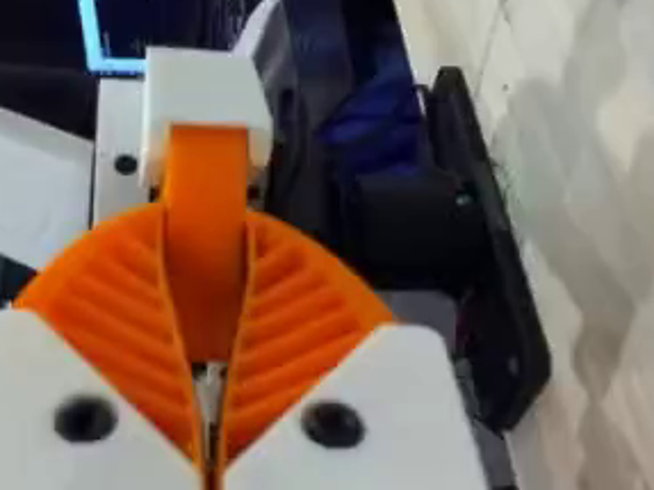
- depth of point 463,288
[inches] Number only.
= 17.3
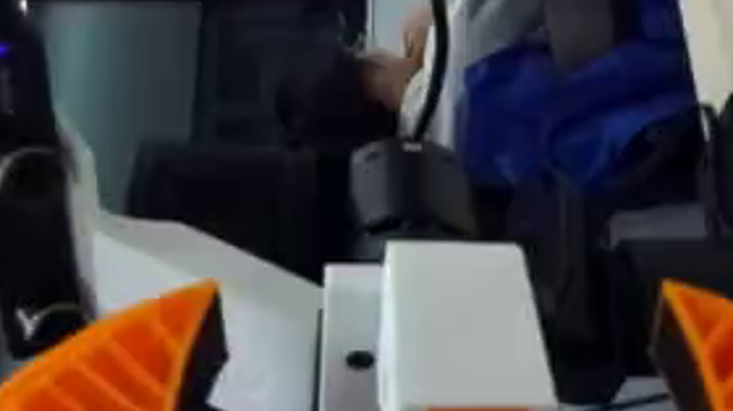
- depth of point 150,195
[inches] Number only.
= 13.3
